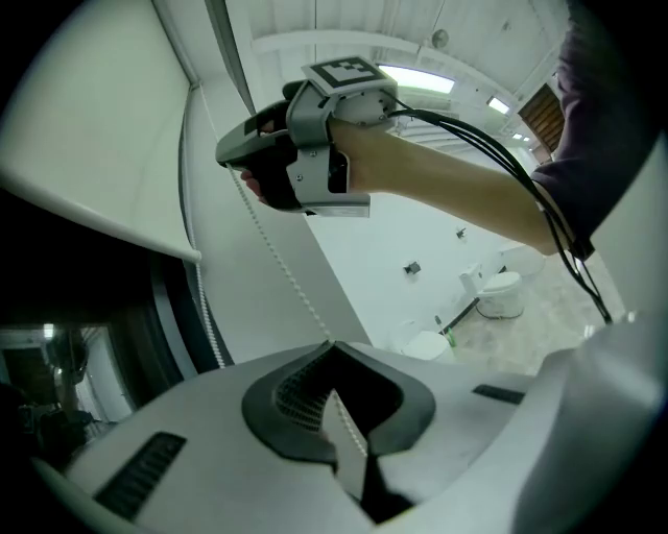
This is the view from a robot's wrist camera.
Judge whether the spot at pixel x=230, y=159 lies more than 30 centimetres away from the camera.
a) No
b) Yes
a
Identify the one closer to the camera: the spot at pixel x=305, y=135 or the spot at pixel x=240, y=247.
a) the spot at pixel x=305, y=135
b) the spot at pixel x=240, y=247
a
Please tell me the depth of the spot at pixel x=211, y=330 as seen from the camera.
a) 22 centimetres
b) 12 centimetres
a
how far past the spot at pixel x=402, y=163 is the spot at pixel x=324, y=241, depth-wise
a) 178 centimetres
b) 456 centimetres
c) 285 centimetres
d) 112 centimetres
a
